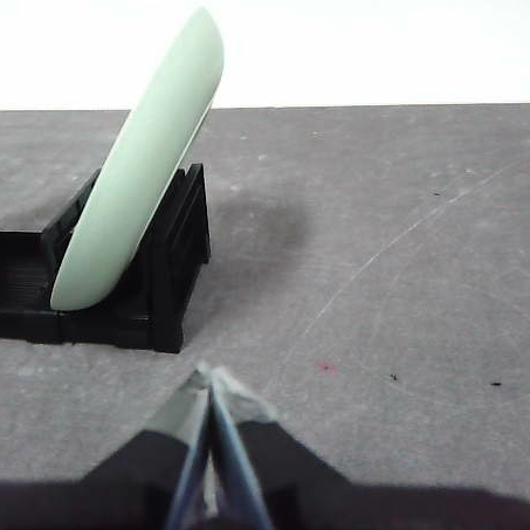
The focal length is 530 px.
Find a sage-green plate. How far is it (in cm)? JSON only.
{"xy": [157, 135], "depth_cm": 24.0}
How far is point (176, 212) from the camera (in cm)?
29.8
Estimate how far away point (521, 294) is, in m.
0.344
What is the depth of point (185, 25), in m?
0.256
